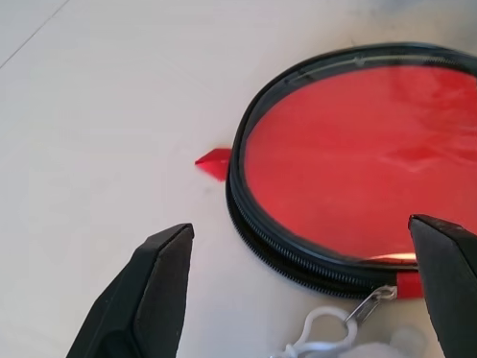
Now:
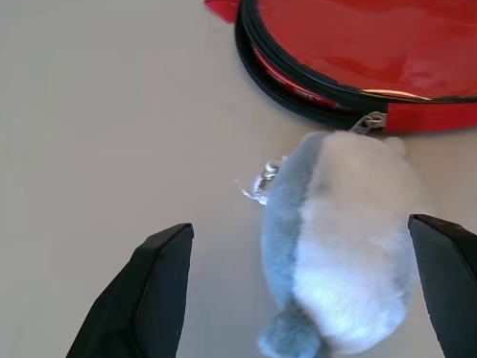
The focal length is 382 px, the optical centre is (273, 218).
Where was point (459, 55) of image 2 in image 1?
[465, 201]
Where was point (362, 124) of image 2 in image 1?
[371, 299]
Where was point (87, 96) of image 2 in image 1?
[82, 276]
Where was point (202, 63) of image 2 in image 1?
[197, 229]
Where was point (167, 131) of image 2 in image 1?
hidden
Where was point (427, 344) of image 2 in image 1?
out of view
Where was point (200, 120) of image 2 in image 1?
[197, 296]
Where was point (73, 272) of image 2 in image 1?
out of view
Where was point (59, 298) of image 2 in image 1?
out of view
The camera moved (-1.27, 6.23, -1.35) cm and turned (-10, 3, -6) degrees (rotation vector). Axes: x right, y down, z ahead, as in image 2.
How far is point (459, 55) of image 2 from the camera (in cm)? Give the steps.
Match in image 1: (465, 201)
Lens distortion: small
With the camera's turn undone = (465, 201) rotated by (10, -3, 6) degrees = (448, 154)
Shift in y = 154 - 55 = 99 px
Pixels from centre = 154 - 218 = -64 px
Depth = (focal length * move down - pixels from centre * move ahead) / shift = (382 * 6.23 - (-64) * (-1.35)) / 99 = (2379.86 - 86.4) / 99 = 2293.46 / 99 = 23.2 cm
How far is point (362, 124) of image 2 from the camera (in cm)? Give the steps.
Match in image 1: (371, 299)
Lens distortion: small
With the camera's turn undone = (371, 299) rotated by (10, -3, 6) degrees = (343, 239)
Shift in y = 239 - 124 = 115 px
Pixels from centre = 239 - 218 = 21 px
Depth = (focal length * move down - pixels from centre * move ahead) / shift = (382 * 6.23 - 21 * (-1.35)) / 115 = (2379.86 - (-28.35)) / 115 = 2408.21 / 115 = 20.9 cm
